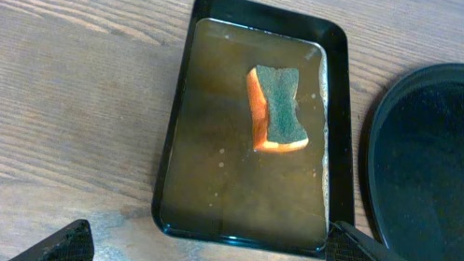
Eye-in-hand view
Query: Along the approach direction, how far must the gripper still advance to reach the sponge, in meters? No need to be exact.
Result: 0.20
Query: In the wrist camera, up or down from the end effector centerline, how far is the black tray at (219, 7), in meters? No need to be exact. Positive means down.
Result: -0.04
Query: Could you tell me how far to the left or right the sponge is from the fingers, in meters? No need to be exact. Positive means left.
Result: -0.07
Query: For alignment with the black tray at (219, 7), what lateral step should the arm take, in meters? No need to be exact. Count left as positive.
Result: -0.01
